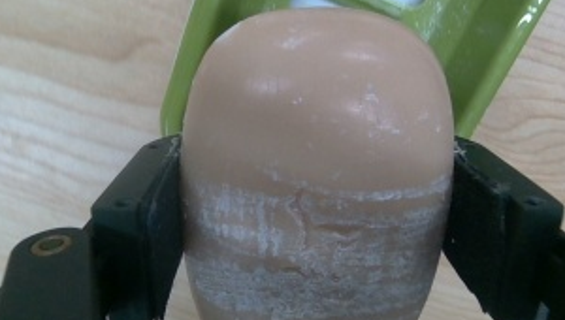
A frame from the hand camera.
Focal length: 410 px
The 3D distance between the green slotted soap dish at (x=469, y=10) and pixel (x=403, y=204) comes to 8.9 cm.
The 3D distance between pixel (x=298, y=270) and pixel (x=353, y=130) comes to 2.8 cm.
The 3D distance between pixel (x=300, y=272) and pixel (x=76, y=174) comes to 12.9 cm.
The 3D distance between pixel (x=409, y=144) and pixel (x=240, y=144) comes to 2.9 cm.
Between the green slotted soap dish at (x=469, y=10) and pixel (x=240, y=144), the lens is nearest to pixel (x=240, y=144).
